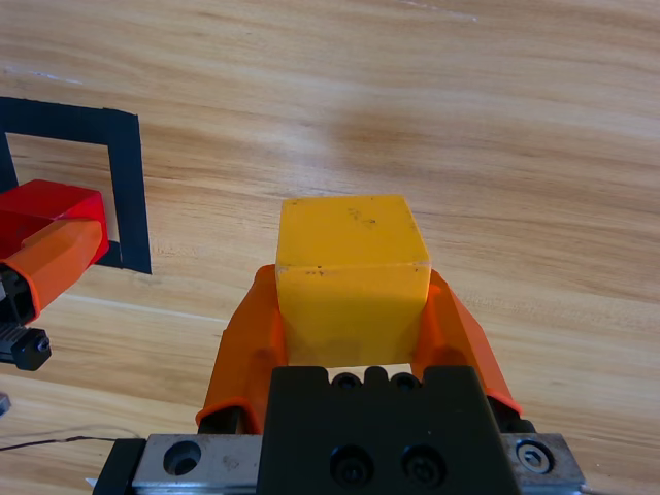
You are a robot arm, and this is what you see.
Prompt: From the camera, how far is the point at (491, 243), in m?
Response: 0.234 m.

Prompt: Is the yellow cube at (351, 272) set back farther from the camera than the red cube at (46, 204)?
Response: no

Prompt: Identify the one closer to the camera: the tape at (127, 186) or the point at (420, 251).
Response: the point at (420, 251)

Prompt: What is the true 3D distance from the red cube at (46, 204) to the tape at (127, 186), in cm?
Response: Somewhere around 4.3 cm.

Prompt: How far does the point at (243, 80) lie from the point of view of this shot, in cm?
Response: The camera is 20.7 cm from the point at (243, 80).

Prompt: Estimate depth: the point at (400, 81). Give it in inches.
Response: About 7.9 in.

